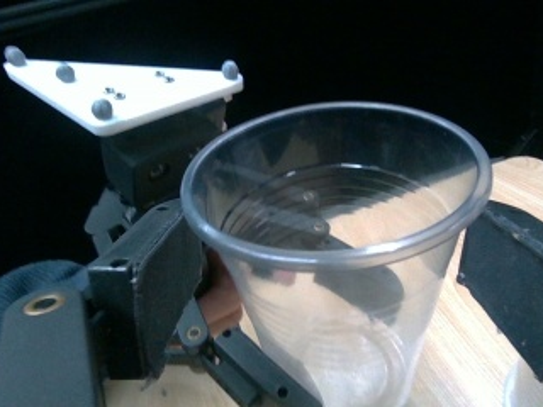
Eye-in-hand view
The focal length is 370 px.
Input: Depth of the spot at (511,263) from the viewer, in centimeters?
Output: 7.6 cm
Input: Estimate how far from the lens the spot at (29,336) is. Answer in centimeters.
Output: 5.7 cm
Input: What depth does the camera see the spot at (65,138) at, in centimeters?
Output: 81.5 cm
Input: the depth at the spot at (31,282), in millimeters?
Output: 232 mm
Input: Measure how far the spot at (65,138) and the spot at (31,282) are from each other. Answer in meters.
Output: 0.680 m
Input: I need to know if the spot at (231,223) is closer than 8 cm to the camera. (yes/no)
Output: no
